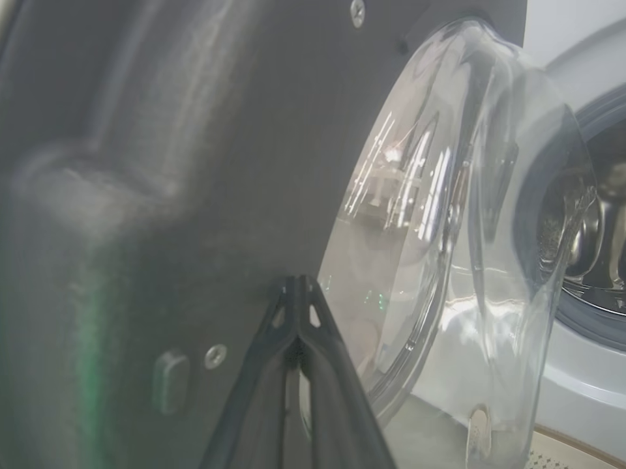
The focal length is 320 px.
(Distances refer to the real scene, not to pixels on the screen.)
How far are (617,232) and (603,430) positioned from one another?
0.414m

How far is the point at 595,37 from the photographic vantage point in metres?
0.339

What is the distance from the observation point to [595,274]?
0.691 metres

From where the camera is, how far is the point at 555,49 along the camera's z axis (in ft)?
1.164

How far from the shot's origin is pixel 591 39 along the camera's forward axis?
13.41 inches

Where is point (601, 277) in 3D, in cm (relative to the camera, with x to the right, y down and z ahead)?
(63.1, 9.3, 68.3)

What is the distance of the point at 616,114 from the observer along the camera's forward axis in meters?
0.353

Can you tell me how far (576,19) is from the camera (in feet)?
1.105

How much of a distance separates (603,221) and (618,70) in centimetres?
44.2

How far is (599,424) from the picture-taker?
0.436 meters

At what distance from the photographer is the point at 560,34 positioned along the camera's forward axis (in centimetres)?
34.9

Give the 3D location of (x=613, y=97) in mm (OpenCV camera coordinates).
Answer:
(335, -154, 352)

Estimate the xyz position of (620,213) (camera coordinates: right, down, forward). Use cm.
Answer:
(62.5, -4.2, 63.8)

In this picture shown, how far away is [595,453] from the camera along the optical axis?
44.4 cm
